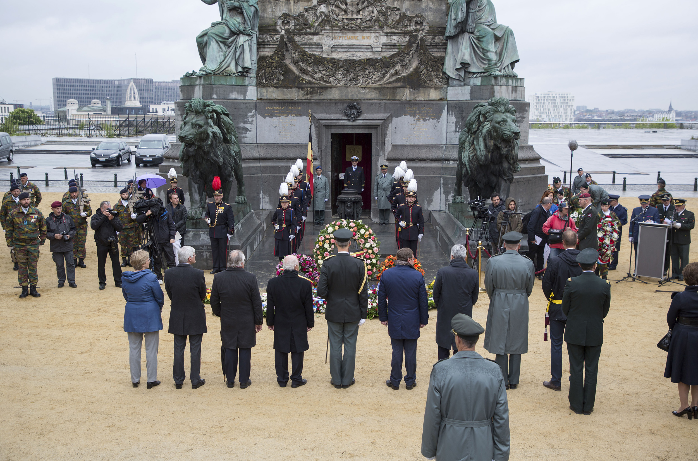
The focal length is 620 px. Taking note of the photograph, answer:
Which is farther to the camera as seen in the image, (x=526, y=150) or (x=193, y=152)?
(x=526, y=150)

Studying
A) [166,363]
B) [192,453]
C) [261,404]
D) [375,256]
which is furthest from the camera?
[375,256]

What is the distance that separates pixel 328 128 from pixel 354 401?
474 inches

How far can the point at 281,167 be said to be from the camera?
57.6 feet

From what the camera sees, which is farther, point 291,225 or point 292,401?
point 291,225

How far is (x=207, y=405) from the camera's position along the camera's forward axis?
649 centimetres

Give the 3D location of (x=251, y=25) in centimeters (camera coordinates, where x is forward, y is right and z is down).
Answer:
(1720, -270, -567)

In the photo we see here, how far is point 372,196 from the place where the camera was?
1777cm

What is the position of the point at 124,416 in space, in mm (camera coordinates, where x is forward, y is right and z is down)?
(6188, -2234, 1858)

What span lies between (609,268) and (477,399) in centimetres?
1034

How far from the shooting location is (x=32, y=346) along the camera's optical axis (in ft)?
27.3

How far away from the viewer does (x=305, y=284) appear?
268 inches

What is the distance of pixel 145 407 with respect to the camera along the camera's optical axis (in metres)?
6.43

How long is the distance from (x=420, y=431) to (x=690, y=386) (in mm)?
3139

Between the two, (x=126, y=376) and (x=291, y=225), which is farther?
(x=291, y=225)

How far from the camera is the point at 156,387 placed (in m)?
7.04

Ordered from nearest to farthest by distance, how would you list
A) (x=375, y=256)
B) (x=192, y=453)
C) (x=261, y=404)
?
1. (x=192, y=453)
2. (x=261, y=404)
3. (x=375, y=256)

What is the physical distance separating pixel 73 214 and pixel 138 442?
7.63 metres

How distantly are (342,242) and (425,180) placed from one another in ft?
35.2

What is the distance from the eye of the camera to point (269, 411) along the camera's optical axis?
636 cm

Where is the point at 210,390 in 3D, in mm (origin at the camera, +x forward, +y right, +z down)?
(6930, -1548, 1782)

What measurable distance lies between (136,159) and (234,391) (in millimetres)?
27614

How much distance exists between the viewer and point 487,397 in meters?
3.87
